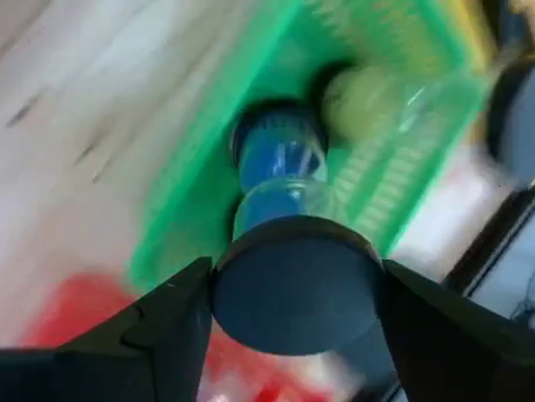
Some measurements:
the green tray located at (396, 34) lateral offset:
Right by 2 inches.
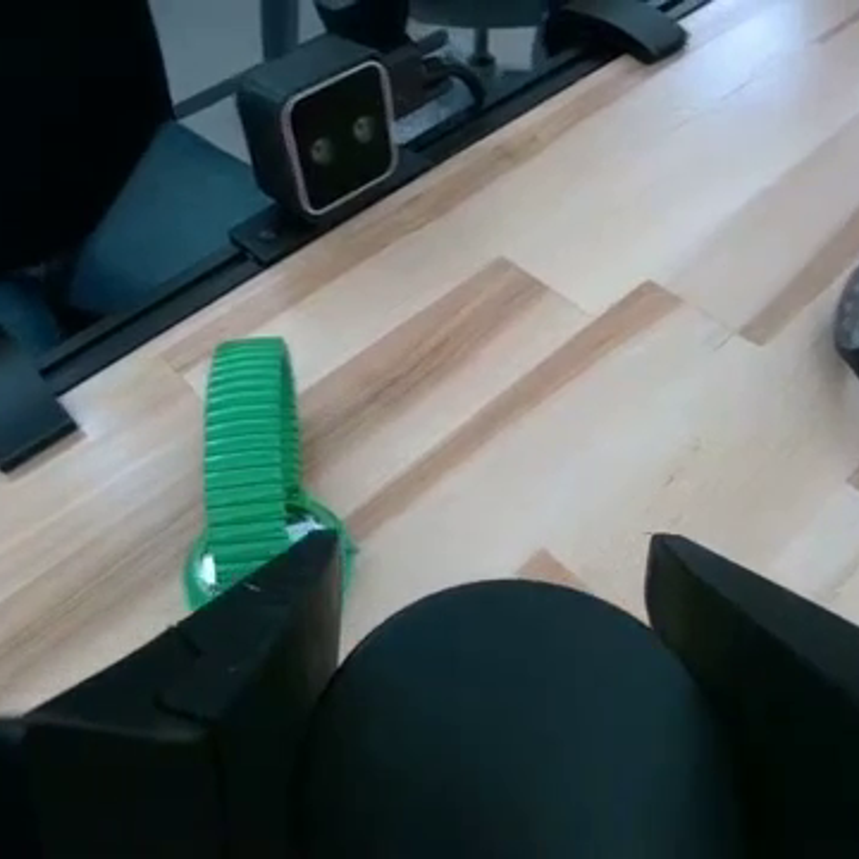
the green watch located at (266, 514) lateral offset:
Left by 2 inches.
